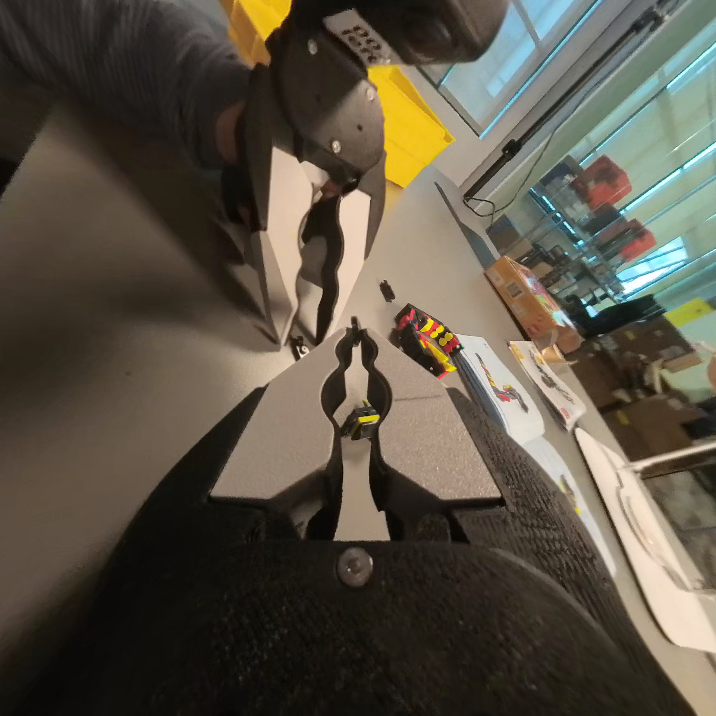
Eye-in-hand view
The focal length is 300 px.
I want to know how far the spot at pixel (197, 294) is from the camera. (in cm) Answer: 16.9 cm
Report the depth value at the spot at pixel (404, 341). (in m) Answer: 0.256 m
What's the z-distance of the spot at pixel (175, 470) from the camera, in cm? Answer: 7.1 cm
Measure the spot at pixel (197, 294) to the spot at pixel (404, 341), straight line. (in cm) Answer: 15.7 cm
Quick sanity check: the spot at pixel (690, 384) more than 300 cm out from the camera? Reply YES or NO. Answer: YES
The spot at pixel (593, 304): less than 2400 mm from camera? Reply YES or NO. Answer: NO
